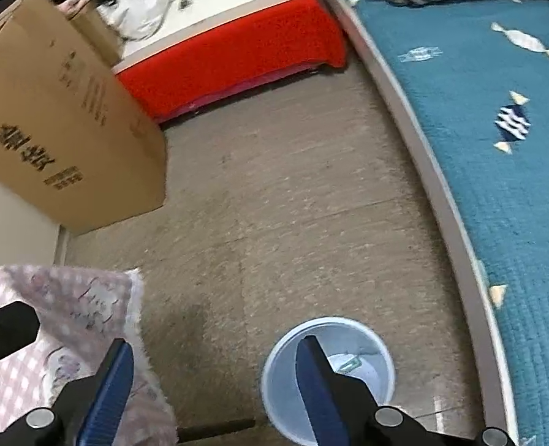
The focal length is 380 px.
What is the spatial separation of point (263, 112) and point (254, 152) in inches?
7.38

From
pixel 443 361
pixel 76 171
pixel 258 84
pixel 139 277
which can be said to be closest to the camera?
pixel 139 277

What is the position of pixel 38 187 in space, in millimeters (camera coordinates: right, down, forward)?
(-782, -134, 1089)

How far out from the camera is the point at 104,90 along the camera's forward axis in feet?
3.47

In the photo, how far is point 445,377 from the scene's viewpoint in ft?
2.55

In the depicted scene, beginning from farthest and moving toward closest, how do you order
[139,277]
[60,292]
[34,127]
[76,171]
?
[76,171]
[34,127]
[139,277]
[60,292]

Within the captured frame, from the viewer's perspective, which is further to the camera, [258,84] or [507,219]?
[258,84]

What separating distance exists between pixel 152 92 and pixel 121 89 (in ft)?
0.41

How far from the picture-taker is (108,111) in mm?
1054

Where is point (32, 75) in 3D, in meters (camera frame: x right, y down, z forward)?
(-0.583, -0.386, 0.749)

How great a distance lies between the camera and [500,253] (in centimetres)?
48.6

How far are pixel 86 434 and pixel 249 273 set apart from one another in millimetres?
1006

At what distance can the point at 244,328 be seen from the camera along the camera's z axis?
0.99 meters

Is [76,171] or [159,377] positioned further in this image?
[76,171]

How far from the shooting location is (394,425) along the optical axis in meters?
0.08

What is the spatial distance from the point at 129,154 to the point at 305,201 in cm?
56.8

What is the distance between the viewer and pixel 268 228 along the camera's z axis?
3.673 ft

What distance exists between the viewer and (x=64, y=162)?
3.359ft

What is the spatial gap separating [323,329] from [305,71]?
41.27 inches

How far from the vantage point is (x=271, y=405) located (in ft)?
2.09

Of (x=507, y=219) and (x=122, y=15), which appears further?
(x=122, y=15)

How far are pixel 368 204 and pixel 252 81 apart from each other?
0.62 m

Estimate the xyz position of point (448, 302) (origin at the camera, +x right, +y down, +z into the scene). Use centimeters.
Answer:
(44.0, 18.7, 86.3)
